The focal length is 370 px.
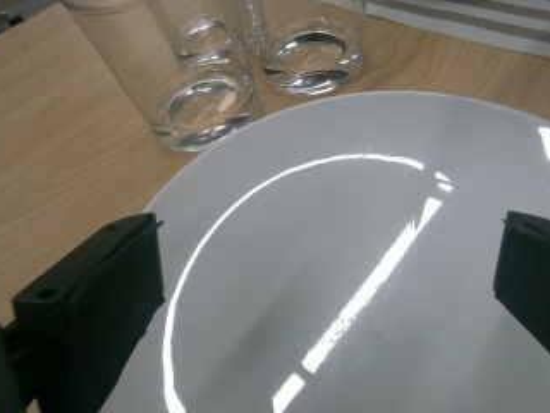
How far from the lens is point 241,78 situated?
0.190m

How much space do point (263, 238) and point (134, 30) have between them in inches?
3.84

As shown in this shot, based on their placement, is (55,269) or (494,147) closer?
(55,269)

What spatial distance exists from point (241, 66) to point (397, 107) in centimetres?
7.9

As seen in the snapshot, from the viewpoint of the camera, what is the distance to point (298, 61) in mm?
216

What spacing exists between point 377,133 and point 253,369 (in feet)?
0.371

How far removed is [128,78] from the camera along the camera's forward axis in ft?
0.559

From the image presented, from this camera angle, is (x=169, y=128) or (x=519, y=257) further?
(x=169, y=128)

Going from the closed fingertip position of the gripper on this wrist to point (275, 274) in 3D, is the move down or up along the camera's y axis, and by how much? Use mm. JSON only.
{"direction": "down", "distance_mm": 20}

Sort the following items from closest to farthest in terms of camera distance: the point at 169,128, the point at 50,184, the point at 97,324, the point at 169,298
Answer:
the point at 97,324 < the point at 169,298 < the point at 169,128 < the point at 50,184

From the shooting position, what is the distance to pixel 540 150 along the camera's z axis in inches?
5.59

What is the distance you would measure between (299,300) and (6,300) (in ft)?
0.452

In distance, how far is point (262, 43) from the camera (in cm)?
21.7

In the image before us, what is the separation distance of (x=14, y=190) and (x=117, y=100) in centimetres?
8.4

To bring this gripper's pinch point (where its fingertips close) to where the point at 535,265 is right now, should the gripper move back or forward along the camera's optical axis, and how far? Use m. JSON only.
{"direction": "back", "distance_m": 0.036}

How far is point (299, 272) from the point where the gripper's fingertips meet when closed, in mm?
41

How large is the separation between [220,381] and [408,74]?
0.187 meters

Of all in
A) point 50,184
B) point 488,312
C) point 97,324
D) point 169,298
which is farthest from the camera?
point 50,184

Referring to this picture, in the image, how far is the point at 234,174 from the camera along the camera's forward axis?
0.559ft

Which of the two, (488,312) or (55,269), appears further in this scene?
(488,312)

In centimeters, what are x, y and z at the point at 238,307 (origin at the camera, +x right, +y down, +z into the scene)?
(-1.4, 3.9, 14.5)

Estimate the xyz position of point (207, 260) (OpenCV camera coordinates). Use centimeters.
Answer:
(-2.8, 2.3, 15.7)

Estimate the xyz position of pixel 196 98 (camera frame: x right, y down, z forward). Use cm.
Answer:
(-3.8, -5.2, 18.2)

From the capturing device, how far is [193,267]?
15.6 cm

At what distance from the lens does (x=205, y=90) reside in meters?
0.181

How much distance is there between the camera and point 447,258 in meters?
0.140

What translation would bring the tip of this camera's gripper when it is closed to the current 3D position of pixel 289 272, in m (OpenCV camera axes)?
(-0.008, 0.019, 0.037)
